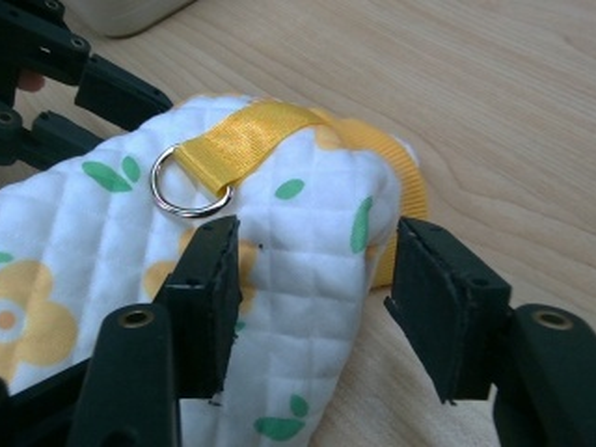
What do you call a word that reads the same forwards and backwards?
A palindrome
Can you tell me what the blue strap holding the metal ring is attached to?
The strap holding the metal ring is yellow, not blue, and it is attached to the quilted fabric item.
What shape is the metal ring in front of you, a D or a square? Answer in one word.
D
Guess how far the yellow ribbon strap at [248, 140] is from the lens. Roughly is fine.
About 4 inches.
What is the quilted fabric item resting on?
A light wood-grain surface
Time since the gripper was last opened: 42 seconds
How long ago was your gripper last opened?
My gripper was last opened 42 seconds ago.
distance camera the cloth at [298, 243]
Roughly is fine.
About 4 inches.
